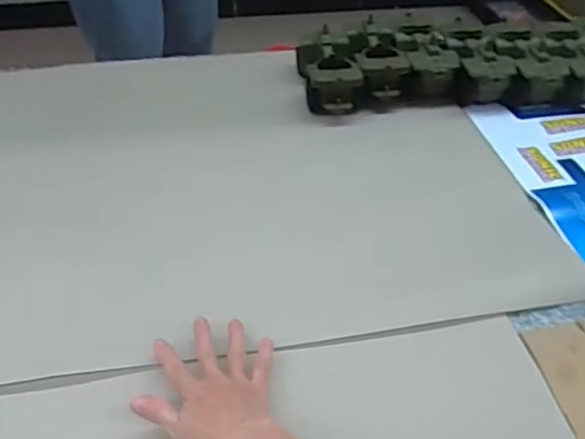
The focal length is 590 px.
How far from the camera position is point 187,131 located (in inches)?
35.66

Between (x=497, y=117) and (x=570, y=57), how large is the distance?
13.7cm

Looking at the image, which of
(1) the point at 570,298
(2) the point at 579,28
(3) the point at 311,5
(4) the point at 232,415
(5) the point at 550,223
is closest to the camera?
(4) the point at 232,415

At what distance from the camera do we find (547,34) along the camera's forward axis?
0.952 m

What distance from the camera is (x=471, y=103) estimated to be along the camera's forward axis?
908 mm

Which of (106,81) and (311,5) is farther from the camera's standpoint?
(311,5)

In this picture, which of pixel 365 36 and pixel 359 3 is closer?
pixel 365 36

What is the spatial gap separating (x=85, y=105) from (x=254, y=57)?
289mm

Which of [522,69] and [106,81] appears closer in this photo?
[522,69]

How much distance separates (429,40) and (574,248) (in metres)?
0.394

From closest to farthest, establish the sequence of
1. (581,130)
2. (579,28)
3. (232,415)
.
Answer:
(232,415) < (581,130) < (579,28)

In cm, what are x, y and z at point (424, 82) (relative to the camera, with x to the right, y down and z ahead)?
(19.8, -20.4, 88.4)

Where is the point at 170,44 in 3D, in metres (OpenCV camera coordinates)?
(-0.310, -0.446, 1.508)

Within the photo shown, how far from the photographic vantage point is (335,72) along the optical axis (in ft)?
2.804

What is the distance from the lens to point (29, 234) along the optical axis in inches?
28.53

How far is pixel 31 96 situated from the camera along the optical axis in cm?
92.2

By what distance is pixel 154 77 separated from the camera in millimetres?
1006

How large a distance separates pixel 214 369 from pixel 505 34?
0.735m

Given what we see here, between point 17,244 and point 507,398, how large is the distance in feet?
1.883

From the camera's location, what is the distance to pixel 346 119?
899mm

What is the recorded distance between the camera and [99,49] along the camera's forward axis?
139.2 centimetres

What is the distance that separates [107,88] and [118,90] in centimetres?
1.8

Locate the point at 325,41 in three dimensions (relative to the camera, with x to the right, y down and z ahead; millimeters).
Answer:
(52, -275, 914)
